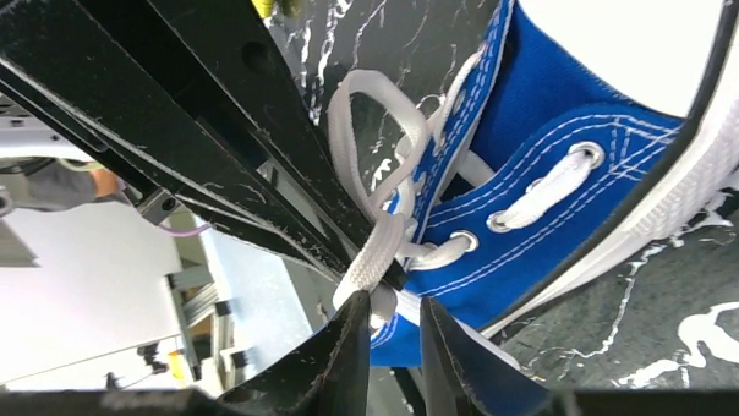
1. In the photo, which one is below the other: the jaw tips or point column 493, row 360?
Point column 493, row 360 appears below the jaw tips in the photo.
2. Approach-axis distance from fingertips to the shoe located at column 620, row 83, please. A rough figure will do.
Close to 3 cm.
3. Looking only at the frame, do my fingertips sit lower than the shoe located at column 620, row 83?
Yes.
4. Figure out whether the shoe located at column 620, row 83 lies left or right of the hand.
Looks like right.
